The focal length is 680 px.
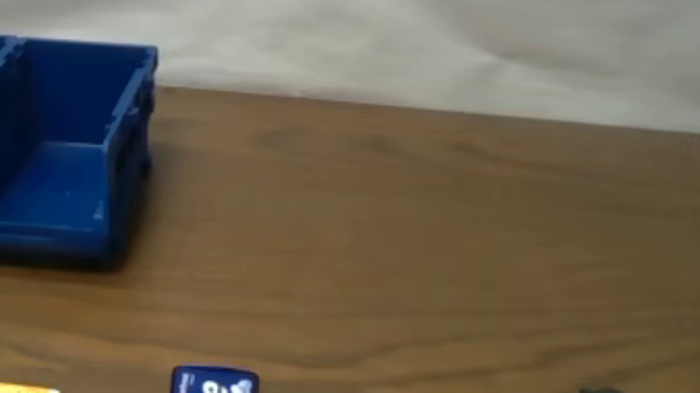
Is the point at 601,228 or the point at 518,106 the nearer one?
the point at 601,228

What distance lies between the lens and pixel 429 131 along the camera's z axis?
23.46 inches

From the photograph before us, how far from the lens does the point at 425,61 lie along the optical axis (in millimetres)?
600

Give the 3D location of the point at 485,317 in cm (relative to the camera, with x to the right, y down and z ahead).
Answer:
(7.4, 6.8, 39.4)

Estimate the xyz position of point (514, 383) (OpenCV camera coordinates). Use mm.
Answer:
(80, 93, 353)

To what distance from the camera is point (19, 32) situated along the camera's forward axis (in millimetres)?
550

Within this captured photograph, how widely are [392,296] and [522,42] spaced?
0.304 metres

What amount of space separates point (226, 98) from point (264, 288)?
26.3 centimetres

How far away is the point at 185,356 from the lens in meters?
0.328

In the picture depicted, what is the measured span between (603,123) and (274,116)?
0.997ft

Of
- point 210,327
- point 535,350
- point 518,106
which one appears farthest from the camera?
point 518,106

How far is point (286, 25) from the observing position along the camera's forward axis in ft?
1.868

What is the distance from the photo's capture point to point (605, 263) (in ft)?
1.509

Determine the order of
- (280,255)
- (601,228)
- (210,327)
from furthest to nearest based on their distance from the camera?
(601,228)
(280,255)
(210,327)

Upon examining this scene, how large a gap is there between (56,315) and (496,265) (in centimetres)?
26.3

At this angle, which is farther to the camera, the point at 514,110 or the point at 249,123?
the point at 514,110

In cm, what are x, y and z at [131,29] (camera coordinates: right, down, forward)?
(-18.7, -14.3, 55.9)

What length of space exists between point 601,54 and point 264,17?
0.293m

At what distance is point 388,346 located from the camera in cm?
36.0

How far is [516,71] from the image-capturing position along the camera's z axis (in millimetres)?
615

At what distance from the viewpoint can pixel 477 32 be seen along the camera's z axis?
1.934ft

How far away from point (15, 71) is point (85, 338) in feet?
0.649

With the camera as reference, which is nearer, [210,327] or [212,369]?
[212,369]
